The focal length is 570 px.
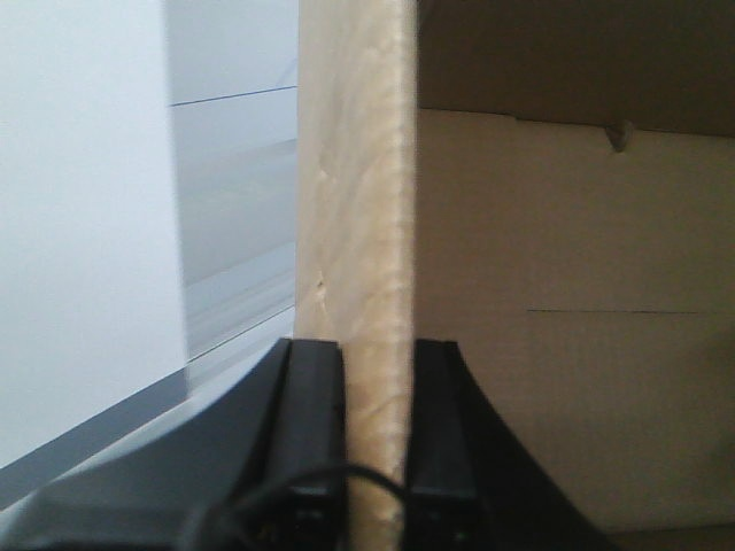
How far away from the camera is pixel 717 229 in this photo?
406mm

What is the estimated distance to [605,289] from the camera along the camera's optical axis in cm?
35.2

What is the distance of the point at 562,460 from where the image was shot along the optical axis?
33.2cm

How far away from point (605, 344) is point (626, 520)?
0.105 m

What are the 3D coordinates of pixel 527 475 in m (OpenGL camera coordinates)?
(0.023, -0.030, -0.075)

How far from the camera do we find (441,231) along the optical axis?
0.346 meters

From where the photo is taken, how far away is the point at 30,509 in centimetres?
5.6

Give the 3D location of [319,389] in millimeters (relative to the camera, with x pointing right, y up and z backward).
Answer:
(-6, -23, -93)

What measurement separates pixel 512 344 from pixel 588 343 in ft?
0.155

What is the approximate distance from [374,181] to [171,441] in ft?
0.166

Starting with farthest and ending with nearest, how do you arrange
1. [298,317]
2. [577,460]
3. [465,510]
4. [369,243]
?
1. [577,460]
2. [298,317]
3. [369,243]
4. [465,510]

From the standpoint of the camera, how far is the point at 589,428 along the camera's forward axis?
33.7 centimetres

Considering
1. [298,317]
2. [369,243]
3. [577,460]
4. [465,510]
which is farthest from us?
[577,460]

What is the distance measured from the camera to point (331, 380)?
0.095 meters

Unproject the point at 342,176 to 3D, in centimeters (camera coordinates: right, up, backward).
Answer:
(-0.3, 1.6, -12.2)

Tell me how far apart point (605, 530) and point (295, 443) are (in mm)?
360

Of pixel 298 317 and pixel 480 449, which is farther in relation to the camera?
pixel 298 317

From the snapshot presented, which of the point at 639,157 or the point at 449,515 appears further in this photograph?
the point at 639,157

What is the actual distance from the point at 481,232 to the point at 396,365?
28.2cm

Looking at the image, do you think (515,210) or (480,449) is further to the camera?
(515,210)

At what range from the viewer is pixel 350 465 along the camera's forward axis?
3.13 inches

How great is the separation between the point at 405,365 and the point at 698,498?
0.369 m

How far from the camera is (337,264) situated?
12.3 cm
